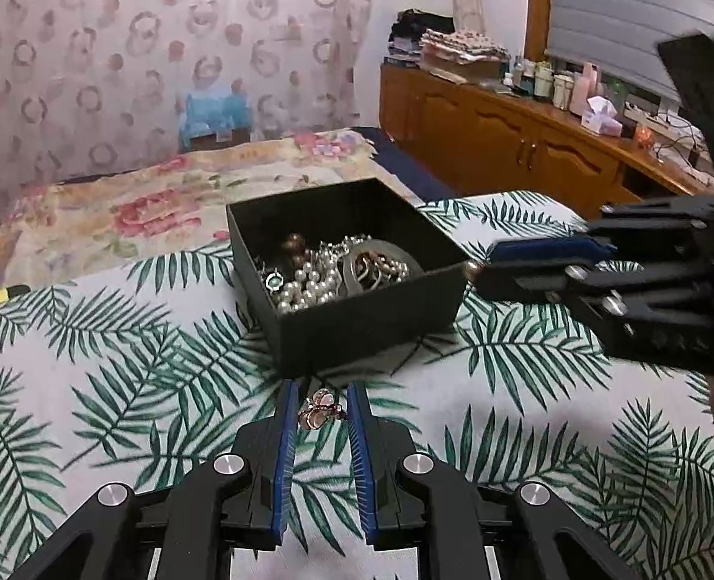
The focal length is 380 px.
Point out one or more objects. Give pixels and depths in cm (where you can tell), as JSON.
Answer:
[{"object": "floral bedspread", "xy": [151, 209], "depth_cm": 96.0}, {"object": "black open box", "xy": [368, 336], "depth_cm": 22.8}, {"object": "wooden dresser", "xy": [529, 147], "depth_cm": 132.0}, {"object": "small rose-gold earring", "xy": [319, 411]}]

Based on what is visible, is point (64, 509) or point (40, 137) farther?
point (40, 137)

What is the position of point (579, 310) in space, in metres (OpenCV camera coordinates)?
(0.080, 0.007, 0.120)

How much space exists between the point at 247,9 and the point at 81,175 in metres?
1.24

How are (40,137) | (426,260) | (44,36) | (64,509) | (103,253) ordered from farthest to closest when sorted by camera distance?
(40,137) → (44,36) → (103,253) → (426,260) → (64,509)

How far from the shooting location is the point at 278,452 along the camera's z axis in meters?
0.09

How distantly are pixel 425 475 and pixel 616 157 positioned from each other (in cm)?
133.3

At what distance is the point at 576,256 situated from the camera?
0.15 m

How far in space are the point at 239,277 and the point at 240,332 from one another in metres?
0.05

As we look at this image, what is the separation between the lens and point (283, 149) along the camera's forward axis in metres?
1.30

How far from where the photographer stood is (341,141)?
1382 millimetres

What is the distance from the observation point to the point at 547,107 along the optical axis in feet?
4.44

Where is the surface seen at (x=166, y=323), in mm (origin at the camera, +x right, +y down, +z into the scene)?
(-136, 24, 249)

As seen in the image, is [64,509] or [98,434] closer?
[64,509]

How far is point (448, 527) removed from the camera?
0.06 m

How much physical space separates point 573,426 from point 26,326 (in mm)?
417

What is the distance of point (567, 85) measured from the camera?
129.4 centimetres

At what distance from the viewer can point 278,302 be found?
239mm
